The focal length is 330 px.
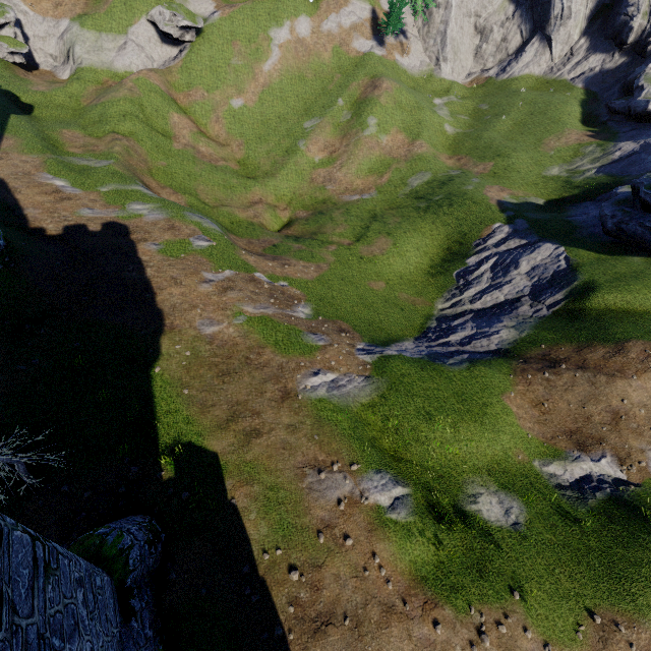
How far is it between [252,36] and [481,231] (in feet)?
154

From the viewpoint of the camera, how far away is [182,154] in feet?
136

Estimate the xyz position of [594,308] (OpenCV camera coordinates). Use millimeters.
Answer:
(20083, -1253, 24297)

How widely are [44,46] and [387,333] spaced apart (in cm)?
6223

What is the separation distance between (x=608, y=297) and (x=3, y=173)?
49271 millimetres

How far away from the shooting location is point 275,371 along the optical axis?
62.6 ft

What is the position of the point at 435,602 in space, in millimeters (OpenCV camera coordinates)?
(4018, 10092, 11852)

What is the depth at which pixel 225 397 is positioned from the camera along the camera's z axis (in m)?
17.2

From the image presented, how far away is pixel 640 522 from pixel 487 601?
817cm

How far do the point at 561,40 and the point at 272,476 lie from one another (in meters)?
78.6

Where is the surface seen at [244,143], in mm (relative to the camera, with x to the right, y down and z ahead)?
(-11816, -26531, 47562)

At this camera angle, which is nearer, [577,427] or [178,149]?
[577,427]

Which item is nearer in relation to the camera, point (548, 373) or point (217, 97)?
point (548, 373)

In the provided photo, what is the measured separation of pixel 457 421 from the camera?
18.0m

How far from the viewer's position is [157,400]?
1648 cm

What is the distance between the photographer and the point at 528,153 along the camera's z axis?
45906 mm

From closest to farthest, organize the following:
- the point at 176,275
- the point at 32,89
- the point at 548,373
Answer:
the point at 548,373, the point at 176,275, the point at 32,89

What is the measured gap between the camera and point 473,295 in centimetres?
3112

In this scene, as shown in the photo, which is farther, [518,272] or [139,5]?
[139,5]

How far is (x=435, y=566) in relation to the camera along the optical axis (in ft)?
42.3

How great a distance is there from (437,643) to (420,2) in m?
76.4

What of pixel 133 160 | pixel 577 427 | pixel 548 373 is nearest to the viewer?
pixel 577 427

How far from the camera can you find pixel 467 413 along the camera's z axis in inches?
723
